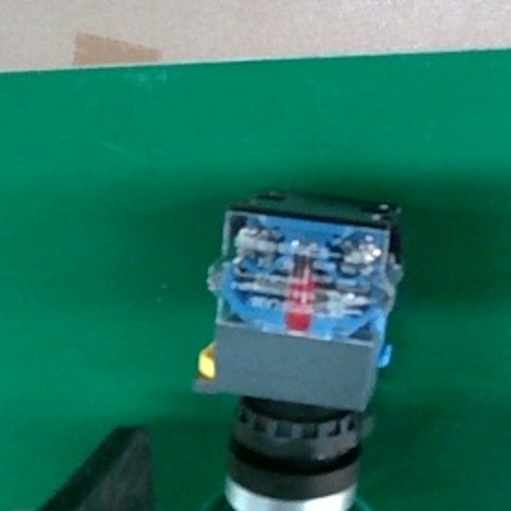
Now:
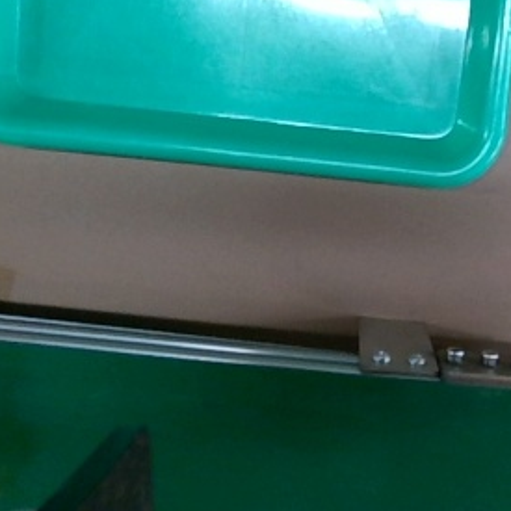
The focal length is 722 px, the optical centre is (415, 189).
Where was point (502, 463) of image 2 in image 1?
out of view
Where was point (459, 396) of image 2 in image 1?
out of view
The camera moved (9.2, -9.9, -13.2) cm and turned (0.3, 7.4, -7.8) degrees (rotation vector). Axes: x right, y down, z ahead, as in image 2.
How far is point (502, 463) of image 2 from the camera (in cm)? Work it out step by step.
In image 1: out of view, so can't triangulate
Estimated depth ≈ 30.5 cm
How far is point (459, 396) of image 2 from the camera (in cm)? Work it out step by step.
In image 1: out of view, so can't triangulate
Estimated depth ≈ 30.0 cm
